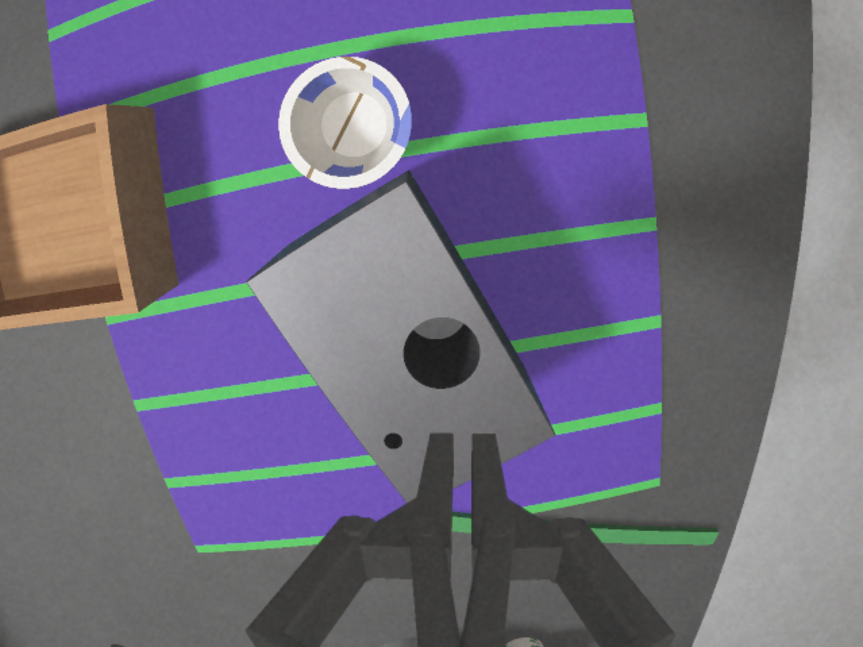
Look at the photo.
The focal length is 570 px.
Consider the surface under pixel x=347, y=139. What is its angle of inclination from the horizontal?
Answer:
0 deg
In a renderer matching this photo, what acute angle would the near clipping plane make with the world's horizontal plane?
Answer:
18 deg
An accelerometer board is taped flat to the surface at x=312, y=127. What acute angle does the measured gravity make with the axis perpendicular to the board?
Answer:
76 deg
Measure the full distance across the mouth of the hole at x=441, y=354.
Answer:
3 centimeters
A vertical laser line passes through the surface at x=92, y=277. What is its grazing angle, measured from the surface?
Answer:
90 deg
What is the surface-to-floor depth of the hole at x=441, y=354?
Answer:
6 centimeters
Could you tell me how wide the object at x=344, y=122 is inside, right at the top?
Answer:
4 centimeters
